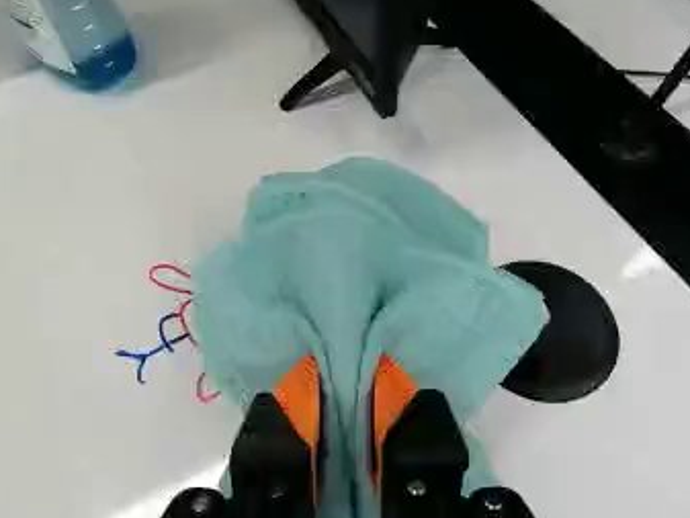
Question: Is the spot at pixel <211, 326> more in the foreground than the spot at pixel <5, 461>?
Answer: yes

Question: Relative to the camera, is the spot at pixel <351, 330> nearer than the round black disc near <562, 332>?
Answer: yes

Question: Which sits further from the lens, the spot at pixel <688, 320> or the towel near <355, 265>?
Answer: the spot at pixel <688, 320>

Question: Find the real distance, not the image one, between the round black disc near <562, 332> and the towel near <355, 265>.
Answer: 16.5 centimeters

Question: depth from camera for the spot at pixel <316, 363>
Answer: 15.4 centimeters

